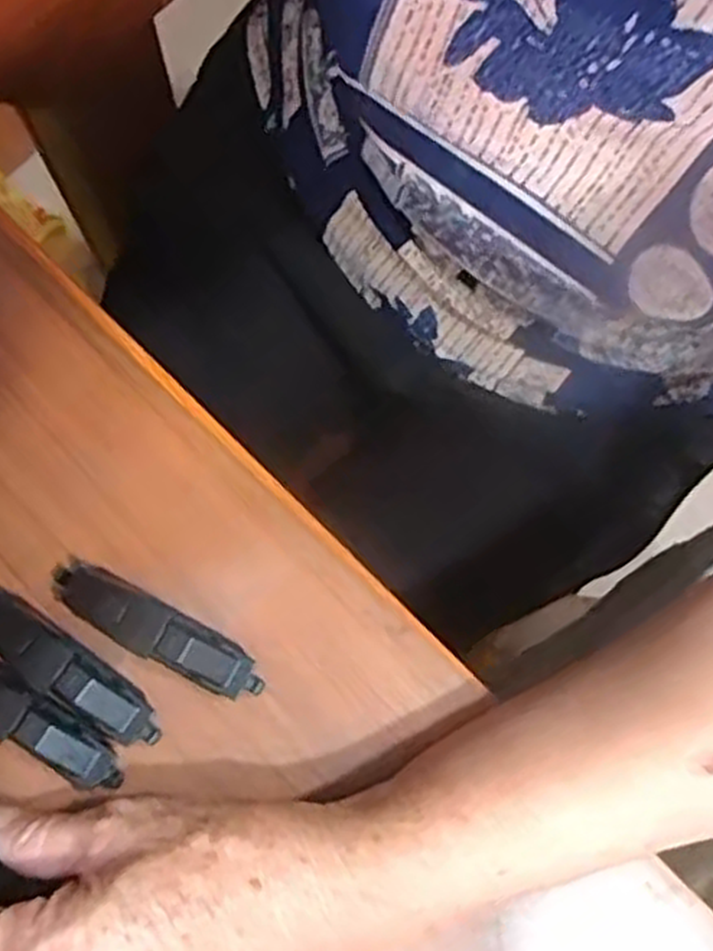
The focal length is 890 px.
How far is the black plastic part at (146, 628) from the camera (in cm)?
31.5
